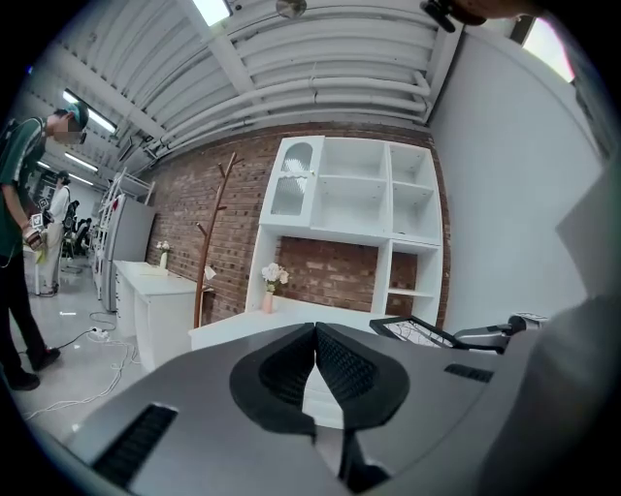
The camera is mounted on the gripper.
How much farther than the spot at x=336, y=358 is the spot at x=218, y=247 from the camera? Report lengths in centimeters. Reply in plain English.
The spot at x=218, y=247 sits 110.9 centimetres further back.
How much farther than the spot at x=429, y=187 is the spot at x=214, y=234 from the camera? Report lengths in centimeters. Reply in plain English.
The spot at x=214, y=234 sits 56.9 centimetres further back.
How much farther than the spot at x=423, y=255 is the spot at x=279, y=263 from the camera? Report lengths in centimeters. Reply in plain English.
The spot at x=279, y=263 sits 29.7 centimetres further back.
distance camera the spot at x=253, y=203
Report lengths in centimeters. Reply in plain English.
117.6 centimetres from the camera.
